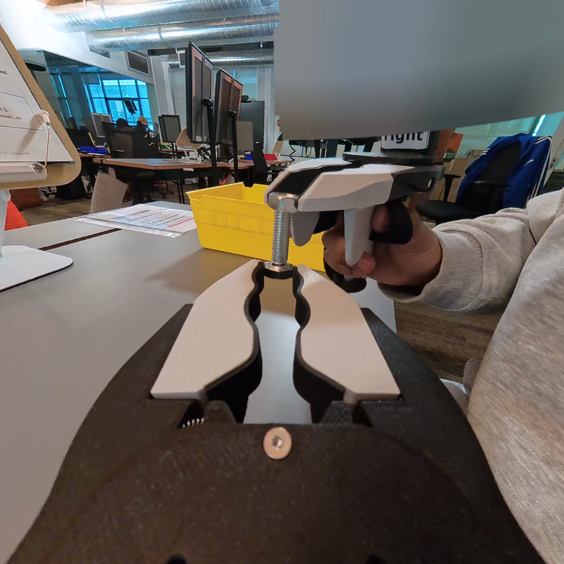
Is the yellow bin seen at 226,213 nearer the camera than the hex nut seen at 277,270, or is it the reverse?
The yellow bin seen at 226,213 and the hex nut seen at 277,270 differ in depth, and the closer of them is the hex nut.
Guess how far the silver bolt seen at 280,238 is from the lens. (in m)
From the lens, the silver bolt seen at 280,238 is about 0.127 metres away.
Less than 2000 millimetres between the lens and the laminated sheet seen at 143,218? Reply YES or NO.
YES
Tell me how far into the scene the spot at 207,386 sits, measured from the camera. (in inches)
Looking through the camera, the spot at 207,386 is about 2.6 inches away.
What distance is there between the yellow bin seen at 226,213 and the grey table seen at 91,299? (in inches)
The actual distance between the yellow bin seen at 226,213 and the grey table seen at 91,299 is close to 8.9 inches.
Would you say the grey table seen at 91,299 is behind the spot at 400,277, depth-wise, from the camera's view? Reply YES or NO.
YES
